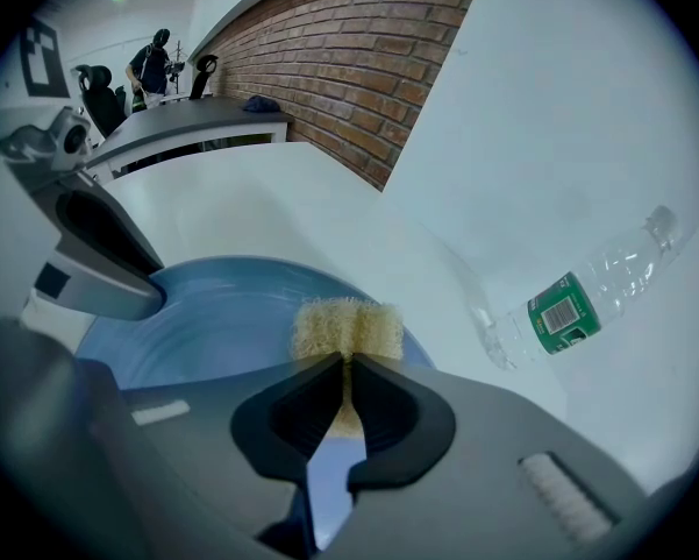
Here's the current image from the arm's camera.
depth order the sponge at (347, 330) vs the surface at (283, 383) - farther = The sponge at (347, 330)
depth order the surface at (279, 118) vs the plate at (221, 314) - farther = The surface at (279, 118)
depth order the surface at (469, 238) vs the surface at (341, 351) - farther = The surface at (469, 238)
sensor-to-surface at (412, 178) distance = 252 mm
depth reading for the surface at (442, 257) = 243 mm
